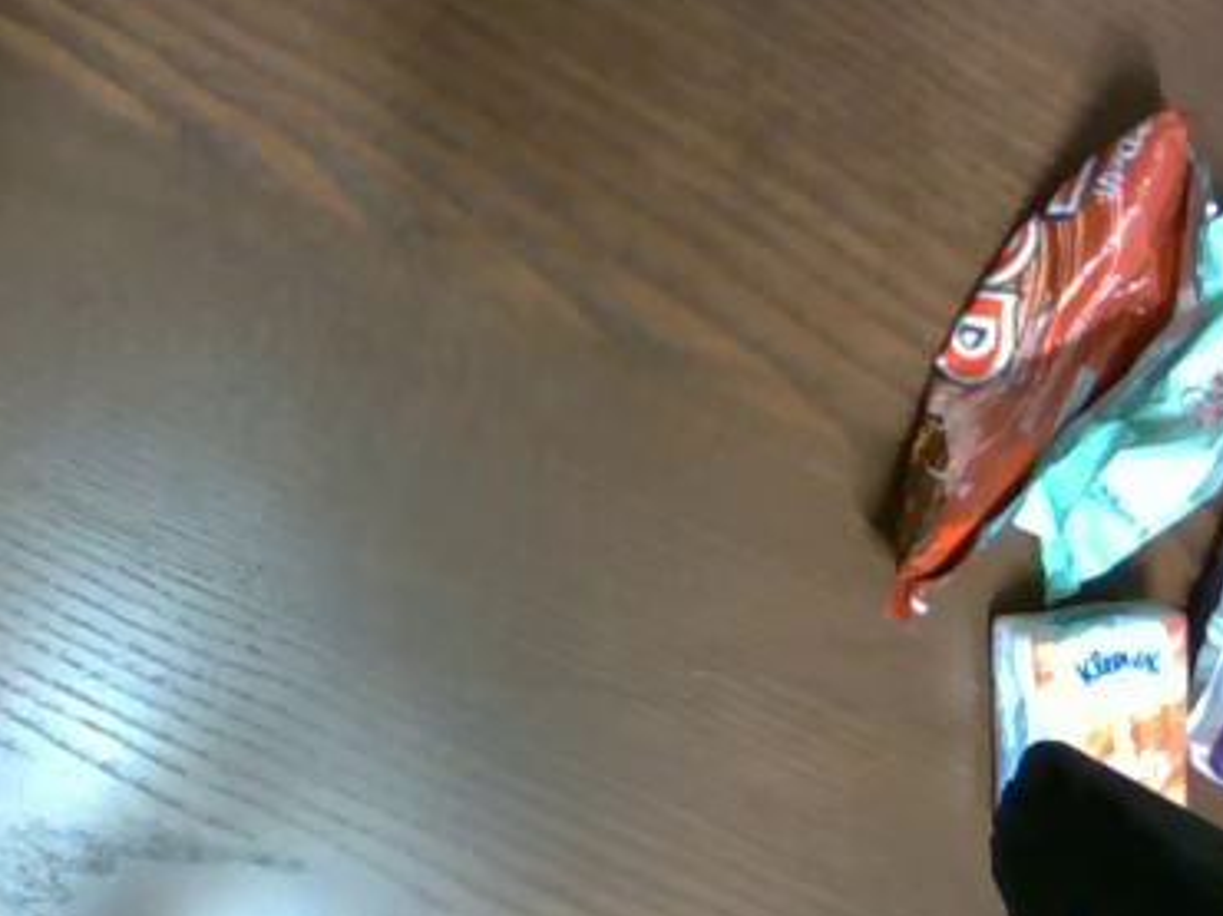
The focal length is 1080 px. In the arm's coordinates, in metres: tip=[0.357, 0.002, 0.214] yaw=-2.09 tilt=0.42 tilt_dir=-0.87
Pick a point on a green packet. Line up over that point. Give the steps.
Green packet: pixel (1145, 458)
Where the gripper would land: (361, 487)
Error right in the image ≈ 0.218 m
Error up in the image ≈ 0.013 m
Image right, in the arm's axes = (cos(yaw), sin(yaw)) = (cos(-2.09), sin(-2.09)) = (-0.496, -0.868)
Image up, in the arm's axes = (-sin(yaw), cos(yaw)) = (0.868, -0.496)
Move = error right * image right + error up * image up = 0.218 * (-0.496, -0.868) + 0.013 * (0.868, -0.496) = (-0.097, -0.196) m
Goal = tip + move = (0.357, 0.002) + (-0.097, -0.196) = (0.260, -0.194) m
Length of the move = sqrt((-0.097)^2 + (-0.196)^2) = 0.219 m
Lined up to begin with (within 0.02 m)? 0.219 >= 0.02, so no
